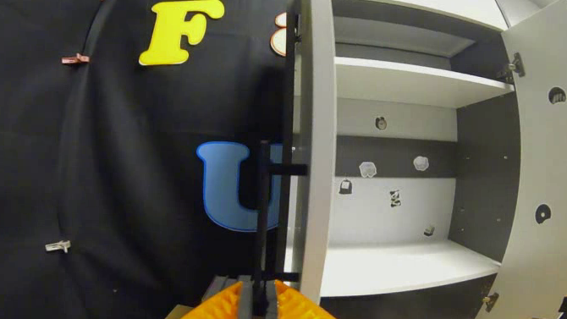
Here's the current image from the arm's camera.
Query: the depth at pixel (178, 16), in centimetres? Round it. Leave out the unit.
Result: 20
